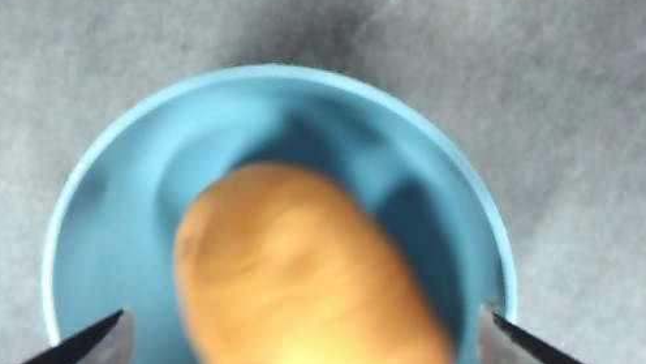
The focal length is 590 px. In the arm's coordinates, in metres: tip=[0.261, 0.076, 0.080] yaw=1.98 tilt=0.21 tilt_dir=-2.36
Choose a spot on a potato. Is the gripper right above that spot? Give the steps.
Potato: pixel (324, 352)
Going straight down, the gripper lands at: (318, 300)
Gap right in the image ~ 0.002 m
Gap up in the image ~ -0.014 m
Image right, in the arm's axes = (cos(yaw), sin(yaw)) = (cos(1.98), sin(1.98)) = (-0.398, 0.917)
Image up, in the arm's axes = (-sin(yaw), cos(yaw)) = (-0.917, -0.398)
Move = gap right * image right + gap up * image up = 0.002 * (-0.398, 0.917) + (-0.014) * (-0.917, -0.398) = (0.012, 0.007) m
Target = tip + move = (0.261, 0.076) + (0.012, 0.007) = (0.273, 0.083) m
Distance to move = sqrt(0.012**2 + 0.007**2) = 0.014 m
Lined up (within 0.02 m)? 0.014 < 0.02, so yes
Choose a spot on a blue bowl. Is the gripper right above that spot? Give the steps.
Blue bowl: pixel (215, 121)
Going straight down, the gripper lands at: (318, 300)
Gap right in the image ~ -0.032 m
Gap up in the image ~ 0.044 m
Image right, in the arm's axes = (cos(yaw), sin(yaw)) = (cos(1.98), sin(1.98)) = (-0.398, 0.917)
Image up, in the arm's axes = (-sin(yaw), cos(yaw)) = (-0.917, -0.398)
Move = gap right * image right + gap up * image up = -0.032 * (-0.398, 0.917) + 0.044 * (-0.917, -0.398) = (-0.028, -0.047) m
Target = tip + move = (0.261, 0.076) + (-0.028, -0.047) = (0.233, 0.029) m
Distance to move = sqrt((-0.028)**2 + (-0.047)**2) = 0.055 m
Lined up (within 0.02 m)? 0.055 >= 0.02, so no
